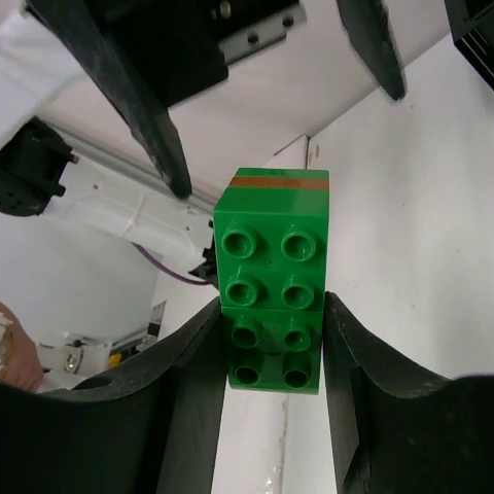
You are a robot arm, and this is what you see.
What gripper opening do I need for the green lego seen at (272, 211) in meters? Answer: 0.030 meters
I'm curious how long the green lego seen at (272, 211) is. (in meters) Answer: 0.073 meters
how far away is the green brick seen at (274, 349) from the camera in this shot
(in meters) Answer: 0.128 meters
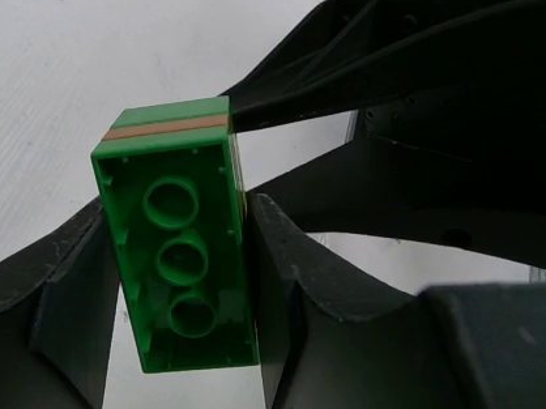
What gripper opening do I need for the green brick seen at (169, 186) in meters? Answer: 0.031 meters
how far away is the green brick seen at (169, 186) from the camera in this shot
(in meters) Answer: 0.123 meters
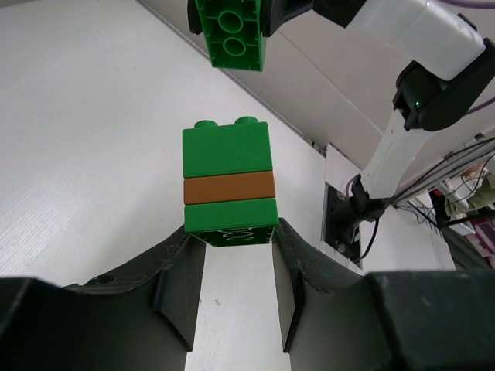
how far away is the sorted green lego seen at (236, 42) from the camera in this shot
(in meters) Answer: 0.144 meters
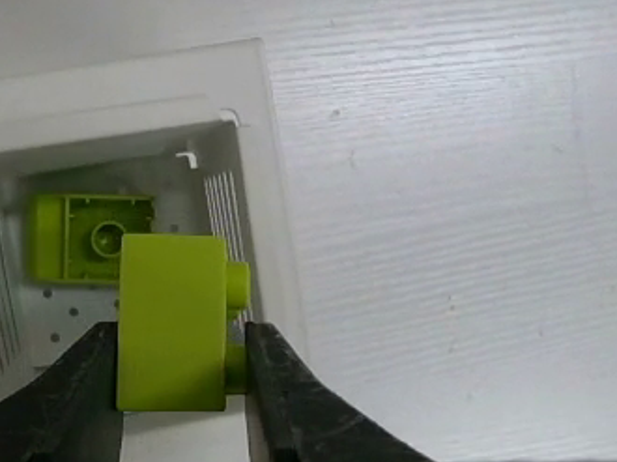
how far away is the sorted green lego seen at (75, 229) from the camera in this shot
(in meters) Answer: 0.262 meters
